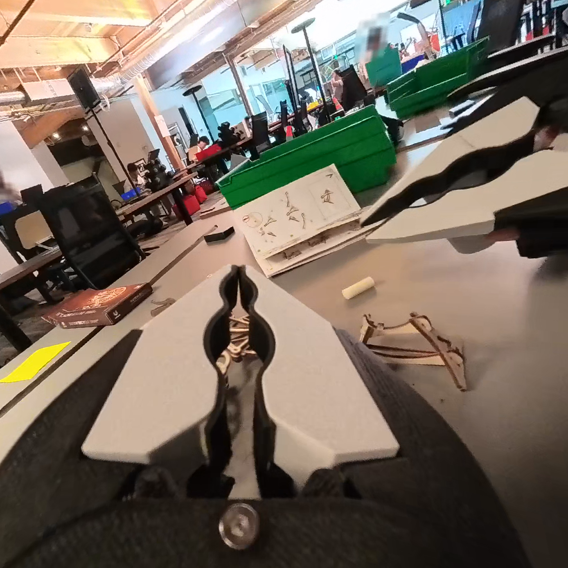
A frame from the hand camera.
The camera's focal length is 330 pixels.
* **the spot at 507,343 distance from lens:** 20.1 centimetres
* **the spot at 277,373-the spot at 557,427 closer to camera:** the spot at 277,373
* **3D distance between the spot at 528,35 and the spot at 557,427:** 515.6 centimetres
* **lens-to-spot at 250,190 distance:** 59.5 centimetres
